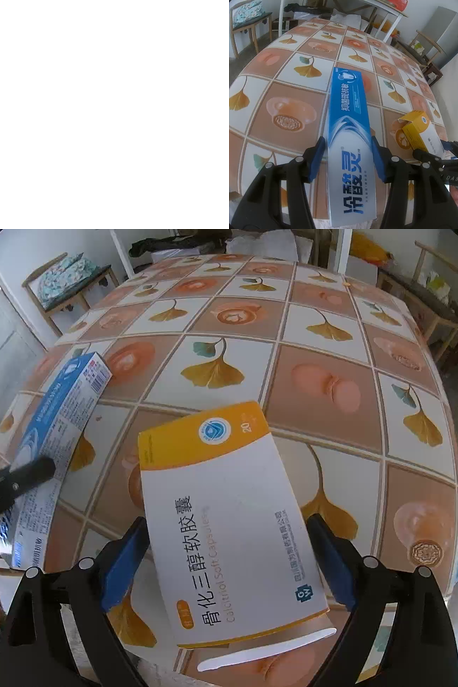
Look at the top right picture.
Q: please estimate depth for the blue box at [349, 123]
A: 11.0 centimetres
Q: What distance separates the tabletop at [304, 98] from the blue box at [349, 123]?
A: 8.0 centimetres
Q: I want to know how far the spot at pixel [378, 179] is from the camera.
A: 12.2 centimetres
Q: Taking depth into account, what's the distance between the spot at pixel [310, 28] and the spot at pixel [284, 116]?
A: 35.8 centimetres
